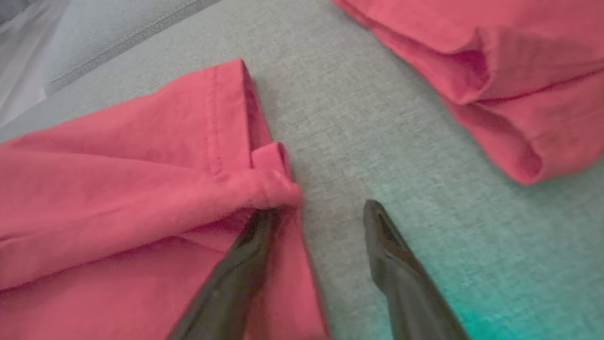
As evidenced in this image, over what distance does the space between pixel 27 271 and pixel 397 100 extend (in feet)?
0.491

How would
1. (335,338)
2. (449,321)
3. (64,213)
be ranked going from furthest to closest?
(64,213) → (335,338) → (449,321)

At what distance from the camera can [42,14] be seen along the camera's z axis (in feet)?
7.417

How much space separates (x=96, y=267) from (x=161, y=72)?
143 mm

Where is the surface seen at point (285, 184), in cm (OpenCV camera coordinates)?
(-0.5, 0.5, 9.4)

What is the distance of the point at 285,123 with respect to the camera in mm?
128

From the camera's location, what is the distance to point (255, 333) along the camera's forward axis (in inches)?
3.16

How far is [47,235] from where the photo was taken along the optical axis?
0.093 meters

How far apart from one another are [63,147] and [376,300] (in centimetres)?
14.4

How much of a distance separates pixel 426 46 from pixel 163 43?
20.9cm

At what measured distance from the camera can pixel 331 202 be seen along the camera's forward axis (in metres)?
0.101

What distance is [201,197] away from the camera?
0.301 ft

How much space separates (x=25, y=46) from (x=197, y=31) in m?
2.558

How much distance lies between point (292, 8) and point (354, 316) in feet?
0.607

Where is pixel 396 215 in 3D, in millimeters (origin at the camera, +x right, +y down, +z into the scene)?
(32, 15, 92)

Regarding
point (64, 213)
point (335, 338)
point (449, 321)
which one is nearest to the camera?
point (449, 321)

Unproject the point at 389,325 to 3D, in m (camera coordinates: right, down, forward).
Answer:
(0.025, 0.045, 0.076)

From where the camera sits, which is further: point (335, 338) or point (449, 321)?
point (335, 338)

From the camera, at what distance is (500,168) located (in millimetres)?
87

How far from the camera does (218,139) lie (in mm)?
116

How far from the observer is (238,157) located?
11.1 cm

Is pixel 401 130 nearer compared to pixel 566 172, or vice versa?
pixel 566 172

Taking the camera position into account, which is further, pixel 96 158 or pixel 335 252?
pixel 96 158
